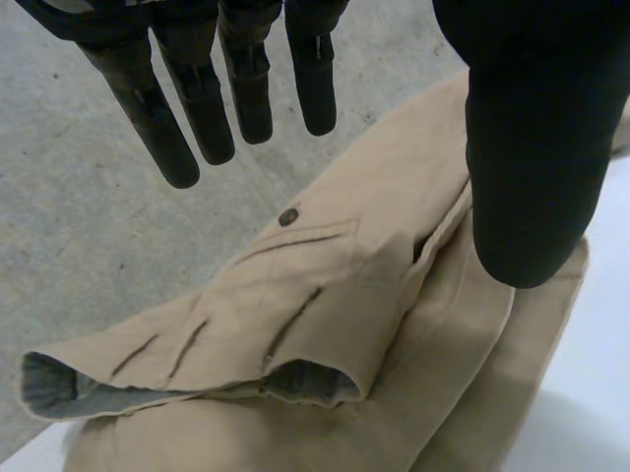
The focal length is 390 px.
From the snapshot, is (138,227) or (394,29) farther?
(394,29)

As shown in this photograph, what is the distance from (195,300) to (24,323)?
239 mm

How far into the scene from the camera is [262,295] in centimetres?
24.2

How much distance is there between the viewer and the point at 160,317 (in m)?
0.343

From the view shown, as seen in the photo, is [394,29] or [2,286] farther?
[394,29]

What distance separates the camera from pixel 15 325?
0.416 meters

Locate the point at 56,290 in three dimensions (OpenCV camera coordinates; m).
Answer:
(-0.293, 0.058, 0.433)

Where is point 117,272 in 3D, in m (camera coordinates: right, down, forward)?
(-0.237, 0.040, 0.460)

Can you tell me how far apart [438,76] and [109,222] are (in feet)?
1.907

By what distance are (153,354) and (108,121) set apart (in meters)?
0.306

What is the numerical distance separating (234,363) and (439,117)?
0.202 meters

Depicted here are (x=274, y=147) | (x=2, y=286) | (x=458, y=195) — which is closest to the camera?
(x=458, y=195)

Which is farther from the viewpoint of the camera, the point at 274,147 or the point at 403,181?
the point at 274,147

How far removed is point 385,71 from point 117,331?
0.546m

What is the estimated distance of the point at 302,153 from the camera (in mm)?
567

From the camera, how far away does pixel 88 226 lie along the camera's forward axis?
0.447 meters

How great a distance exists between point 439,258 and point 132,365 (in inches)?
9.83

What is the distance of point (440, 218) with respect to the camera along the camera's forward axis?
18.8cm

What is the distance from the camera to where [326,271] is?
21.5 centimetres

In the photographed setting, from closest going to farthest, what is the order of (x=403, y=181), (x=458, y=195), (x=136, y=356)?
(x=458, y=195)
(x=403, y=181)
(x=136, y=356)

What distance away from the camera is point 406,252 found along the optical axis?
0.626 feet

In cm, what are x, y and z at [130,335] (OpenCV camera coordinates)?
(-16.2, 8.5, 33.7)

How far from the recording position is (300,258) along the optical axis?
0.784 ft
